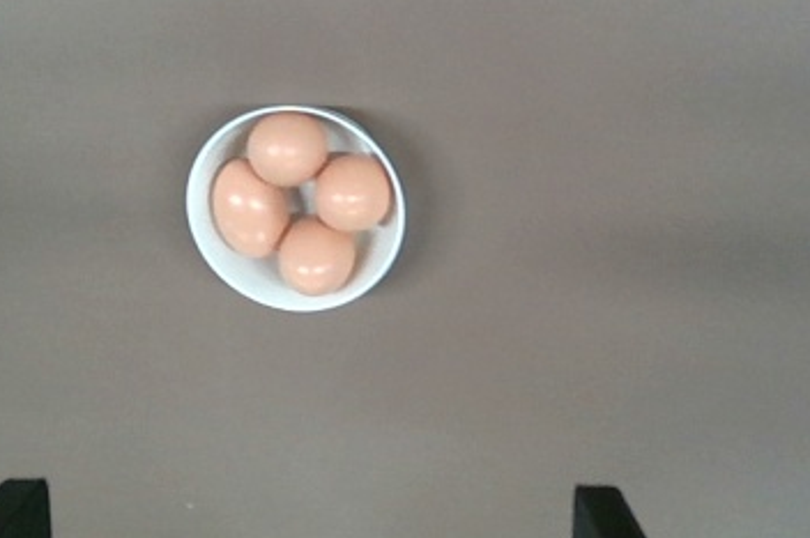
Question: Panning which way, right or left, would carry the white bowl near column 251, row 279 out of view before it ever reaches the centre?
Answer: right

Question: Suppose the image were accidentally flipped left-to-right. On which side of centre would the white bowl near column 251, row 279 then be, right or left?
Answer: right

